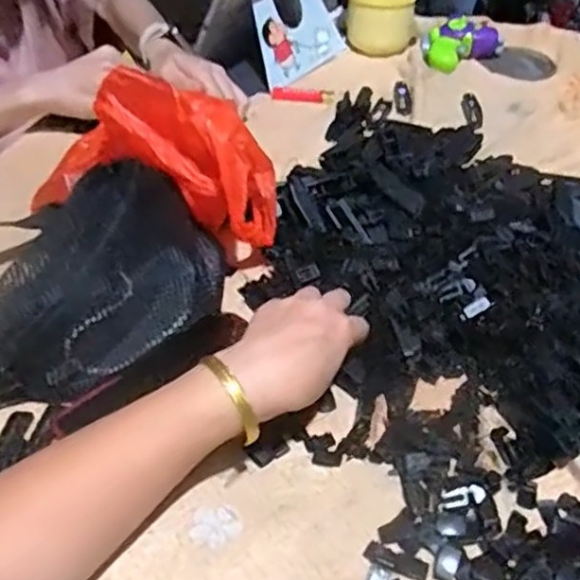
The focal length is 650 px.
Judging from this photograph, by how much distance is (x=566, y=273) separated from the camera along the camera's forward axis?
1.651ft

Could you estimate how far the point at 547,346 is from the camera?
448 millimetres

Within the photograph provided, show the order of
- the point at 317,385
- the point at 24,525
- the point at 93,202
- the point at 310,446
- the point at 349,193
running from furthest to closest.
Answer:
the point at 349,193
the point at 93,202
the point at 310,446
the point at 317,385
the point at 24,525

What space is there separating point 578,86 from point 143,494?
0.796 metres

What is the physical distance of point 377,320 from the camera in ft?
1.611

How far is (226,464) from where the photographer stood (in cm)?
43.3

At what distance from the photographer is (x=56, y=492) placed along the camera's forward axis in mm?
351

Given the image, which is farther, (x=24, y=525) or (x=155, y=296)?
(x=155, y=296)

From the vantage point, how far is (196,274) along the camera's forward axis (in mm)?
493

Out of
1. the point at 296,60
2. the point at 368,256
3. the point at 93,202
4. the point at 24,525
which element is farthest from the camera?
the point at 296,60

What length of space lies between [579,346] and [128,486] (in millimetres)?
321

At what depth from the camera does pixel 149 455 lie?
0.364 meters

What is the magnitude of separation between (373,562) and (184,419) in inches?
5.60

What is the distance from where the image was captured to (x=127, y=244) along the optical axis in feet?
1.553

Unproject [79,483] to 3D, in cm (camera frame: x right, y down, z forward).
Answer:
(-11.1, 10.3, 35.5)

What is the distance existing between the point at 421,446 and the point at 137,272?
23.1cm

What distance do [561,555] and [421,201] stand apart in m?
0.326

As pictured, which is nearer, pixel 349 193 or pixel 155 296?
pixel 155 296

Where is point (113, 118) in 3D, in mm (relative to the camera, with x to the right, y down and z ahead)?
(-140, -136, 538)

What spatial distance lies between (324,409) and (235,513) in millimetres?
99

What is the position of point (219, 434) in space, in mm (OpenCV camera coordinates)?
(-39, 83, 373)

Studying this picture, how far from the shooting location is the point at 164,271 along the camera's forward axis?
0.478 m
